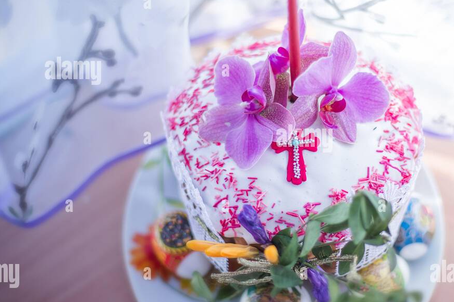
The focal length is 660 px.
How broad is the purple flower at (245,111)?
Around 7.4 centimeters, I'd say.
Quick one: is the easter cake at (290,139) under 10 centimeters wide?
no
